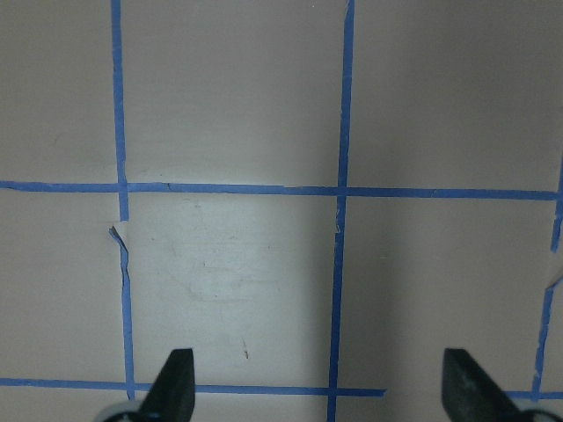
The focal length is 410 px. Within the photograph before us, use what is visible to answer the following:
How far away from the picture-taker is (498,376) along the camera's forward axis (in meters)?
0.480

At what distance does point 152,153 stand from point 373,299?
0.972 ft

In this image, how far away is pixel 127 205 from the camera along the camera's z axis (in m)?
0.452

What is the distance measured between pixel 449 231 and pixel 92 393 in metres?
0.460

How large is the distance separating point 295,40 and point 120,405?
18.40 inches

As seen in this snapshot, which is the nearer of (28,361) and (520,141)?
(520,141)

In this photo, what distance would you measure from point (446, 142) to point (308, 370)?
0.304 meters

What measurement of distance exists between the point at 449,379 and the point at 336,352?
0.356 meters

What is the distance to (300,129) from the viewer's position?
437 millimetres

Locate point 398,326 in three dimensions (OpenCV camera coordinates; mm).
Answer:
(131, 135, 472)

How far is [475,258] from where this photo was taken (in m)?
0.458

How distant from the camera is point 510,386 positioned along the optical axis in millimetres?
482

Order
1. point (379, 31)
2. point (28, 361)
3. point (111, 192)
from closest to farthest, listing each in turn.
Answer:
point (379, 31) < point (111, 192) < point (28, 361)

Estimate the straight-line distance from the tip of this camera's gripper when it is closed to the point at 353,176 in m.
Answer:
0.307

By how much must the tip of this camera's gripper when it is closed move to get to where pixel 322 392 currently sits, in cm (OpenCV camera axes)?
(3.2, 15.9, 32.5)

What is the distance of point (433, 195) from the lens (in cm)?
44.8

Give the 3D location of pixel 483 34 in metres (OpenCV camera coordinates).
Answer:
(0.206, -0.183, 0.421)

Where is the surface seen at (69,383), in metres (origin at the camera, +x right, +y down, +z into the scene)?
(-0.260, 0.209, 0.487)

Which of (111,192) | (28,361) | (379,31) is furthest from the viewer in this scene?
(28,361)

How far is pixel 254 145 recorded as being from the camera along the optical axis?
44.1cm

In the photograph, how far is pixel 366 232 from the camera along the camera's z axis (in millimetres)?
455

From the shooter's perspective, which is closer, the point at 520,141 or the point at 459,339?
the point at 520,141

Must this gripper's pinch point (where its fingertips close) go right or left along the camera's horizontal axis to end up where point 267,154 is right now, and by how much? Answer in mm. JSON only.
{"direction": "left", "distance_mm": 31}

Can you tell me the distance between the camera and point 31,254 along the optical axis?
0.462 meters

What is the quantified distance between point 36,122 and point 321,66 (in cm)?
31.2

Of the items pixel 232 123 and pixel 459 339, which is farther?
pixel 459 339

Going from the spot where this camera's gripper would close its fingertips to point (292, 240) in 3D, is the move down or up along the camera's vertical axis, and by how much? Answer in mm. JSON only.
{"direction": "up", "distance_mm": 25}
